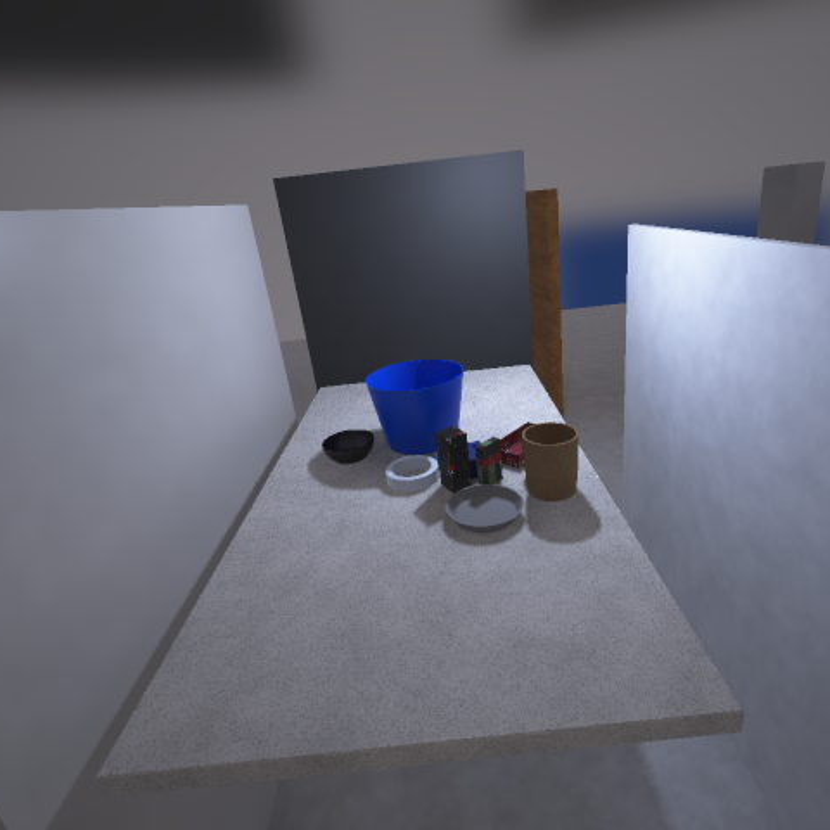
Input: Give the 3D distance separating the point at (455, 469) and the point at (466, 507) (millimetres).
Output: 74 mm
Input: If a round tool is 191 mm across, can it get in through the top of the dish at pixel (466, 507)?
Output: no
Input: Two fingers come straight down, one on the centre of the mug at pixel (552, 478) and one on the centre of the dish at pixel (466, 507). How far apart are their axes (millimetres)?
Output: 134 mm
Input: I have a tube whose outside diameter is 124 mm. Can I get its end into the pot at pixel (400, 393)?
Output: yes
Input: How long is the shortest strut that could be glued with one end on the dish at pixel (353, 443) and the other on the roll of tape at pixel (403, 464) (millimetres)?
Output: 83 mm
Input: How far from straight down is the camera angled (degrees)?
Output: 68 degrees
